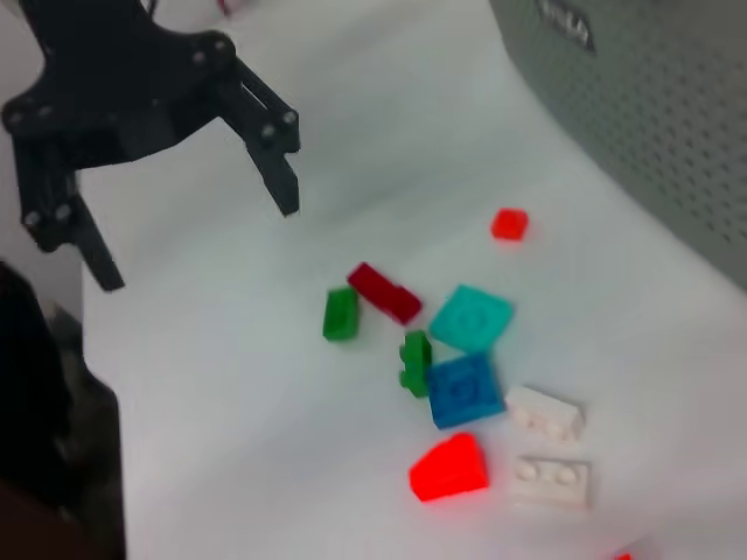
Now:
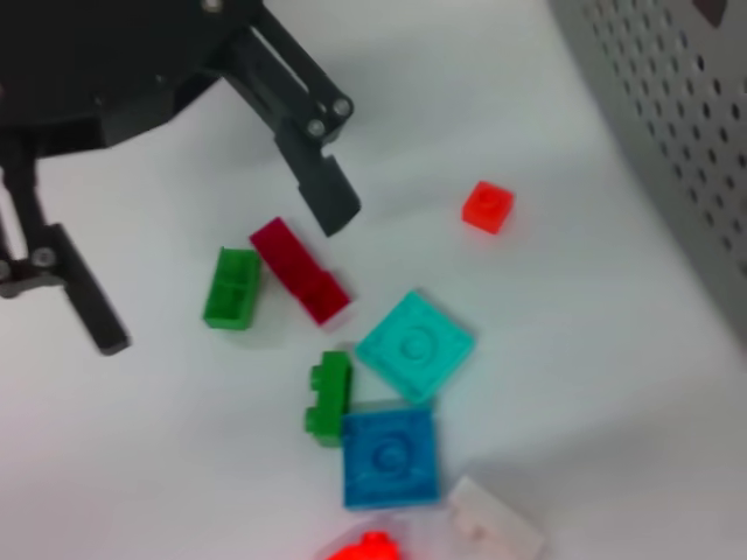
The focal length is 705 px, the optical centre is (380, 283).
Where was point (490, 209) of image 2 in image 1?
[511, 225]
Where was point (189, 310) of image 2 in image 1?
[313, 334]
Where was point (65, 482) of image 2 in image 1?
[245, 458]
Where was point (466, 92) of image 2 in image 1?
[484, 159]
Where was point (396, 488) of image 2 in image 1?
[468, 405]
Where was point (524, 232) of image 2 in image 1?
[539, 234]
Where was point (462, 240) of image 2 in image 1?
[495, 250]
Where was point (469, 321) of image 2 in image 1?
[508, 298]
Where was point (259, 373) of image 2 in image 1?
[366, 364]
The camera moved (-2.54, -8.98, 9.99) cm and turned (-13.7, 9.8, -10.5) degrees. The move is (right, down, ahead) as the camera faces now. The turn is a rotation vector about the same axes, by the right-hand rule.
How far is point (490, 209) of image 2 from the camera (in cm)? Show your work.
Match in image 1: (511, 225)
Lens distortion: small
With the camera's turn undone = (511, 225) rotated by (13.7, -9.8, 10.5) degrees = (417, 67)
Disparity in y = 67 − 209 = -142 px
Pixels from centre = 67 − 283 = -216 px
Depth = (focal length × move down − pixels from centre × move ahead) ÷ disparity = (705 × (-8.98) − (-216) × 9.99) ÷ (-142) = (-6330.9 − (-2157.84)) ÷ (-142) = -4173.06 ÷ (-142) = 29.4 cm
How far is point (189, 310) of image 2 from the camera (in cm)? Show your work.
Match in image 1: (313, 334)
Lens distortion: small
With the camera's turn undone = (313, 334) rotated by (13.7, -9.8, 10.5) degrees = (194, 138)
Disparity in y = 138 − 310 = -172 px
Pixels from centre = 138 − 283 = -145 px
Depth = (focal length × move down − pixels from centre × move ahead) ÷ disparity = (705 × (-8.98) − (-145) × 9.99) ÷ (-172) = (-6330.9 − (-1448.55)) ÷ (-172) = -4882.35 ÷ (-172) = 28.4 cm
